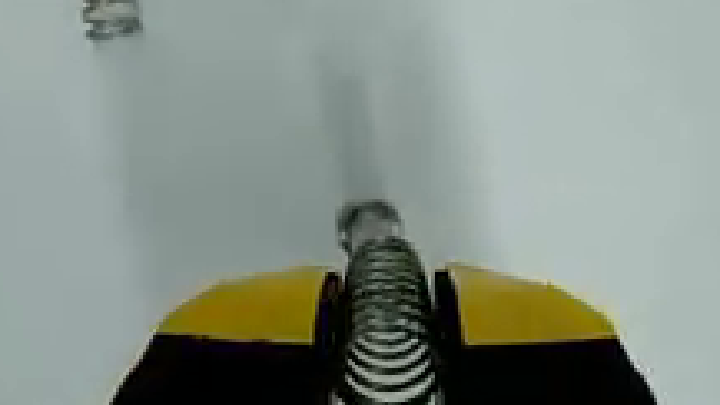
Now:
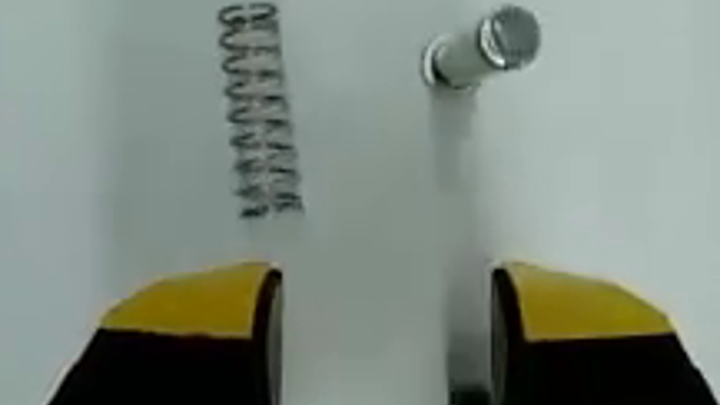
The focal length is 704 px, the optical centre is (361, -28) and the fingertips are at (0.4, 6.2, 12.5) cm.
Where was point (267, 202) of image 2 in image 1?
[110, 26]
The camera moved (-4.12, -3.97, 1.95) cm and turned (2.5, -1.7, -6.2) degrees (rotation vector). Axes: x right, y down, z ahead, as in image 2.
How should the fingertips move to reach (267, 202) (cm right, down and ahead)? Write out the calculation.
Same point in image 1: (110, 26)
Lens distortion: small
Corrected for the turn = (110, 26) rotated by (-2.5, 1.7, 6.2) degrees = (126, 30)
Shift in y = 30 − 202 = -172 px
Pixels from centre = 30 − (-28) = 58 px
Depth = (focal length × move down − pixels from centre × move ahead) / shift = (704 × (-3.97) − 58 × 1.95) / (-172) = (-2794.88 − 113.1) / (-172) = -2907.98 / (-172) = 16.9 cm
Right of the camera ≈ -2.4 cm
Down from the camera ≈ 5.8 cm
From the fingertips = (right, down, depth) − fingertips = (-2.4, 5.8, 16.9) − (0.4, 6.2, 12.5) = (-2.8, -0.4, 4.4) cm
If I closed now, would that point be between the fingertips? no
